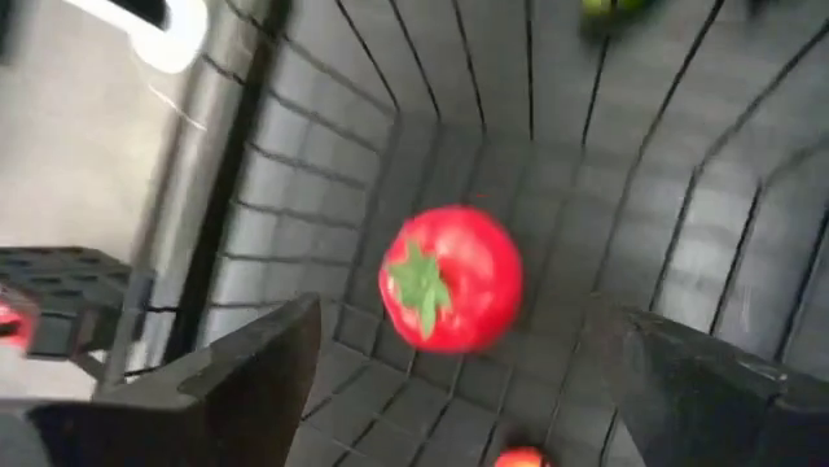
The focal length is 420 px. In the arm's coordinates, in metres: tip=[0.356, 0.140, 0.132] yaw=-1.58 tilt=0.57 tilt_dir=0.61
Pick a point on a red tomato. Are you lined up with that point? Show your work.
Red tomato: at (452, 278)
Spot straight below the gripper: (506, 299)
Gap right in the image ≈ -0.021 m
Gap up in the image ≈ 0.009 m
Image right, in the arm's axes = (cos(yaw), sin(yaw)) = (cos(-1.58), sin(-1.58)) = (-0.009, -1.000)
Image up, in the arm's axes = (-sin(yaw), cos(yaw)) = (1.000, -0.009)
Move = gap right * image right + gap up * image up = -0.021 * (-0.009, -1.000) + 0.009 * (1.000, -0.009) = (0.009, 0.021) m
Goal = tip + move = (0.356, 0.140) + (0.009, 0.021) = (0.365, 0.161) m
Distance to move = sqrt(0.009^2 + 0.021^2) = 0.023 m
Lined up (within 0.02 m)? 0.023 >= 0.02, so no
